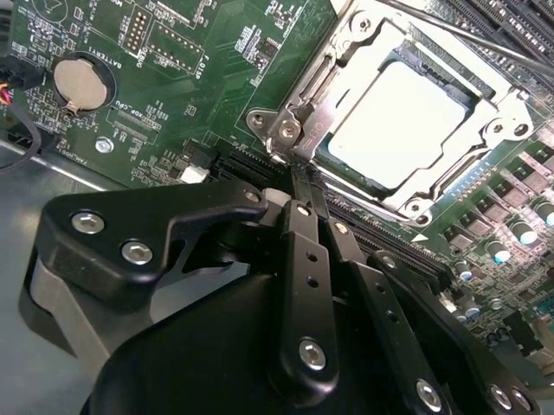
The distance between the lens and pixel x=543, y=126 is six inches.
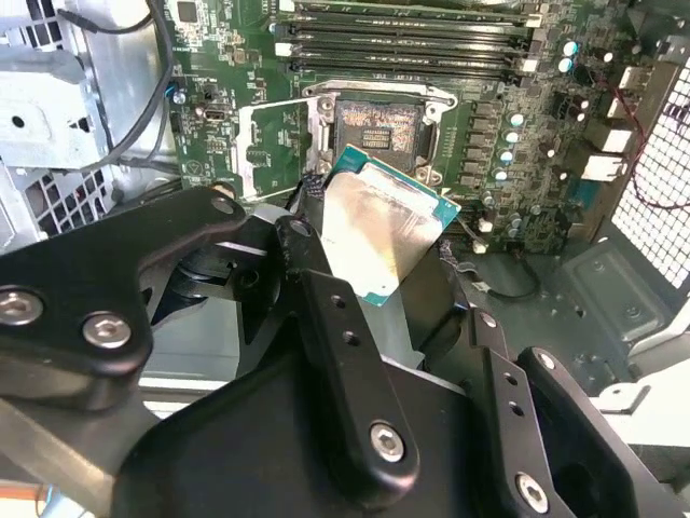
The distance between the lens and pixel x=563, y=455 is four inches.
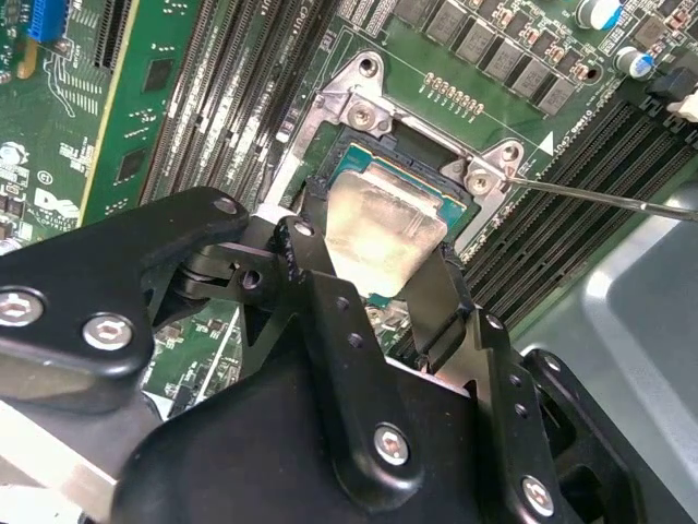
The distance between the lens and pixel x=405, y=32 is five inches.
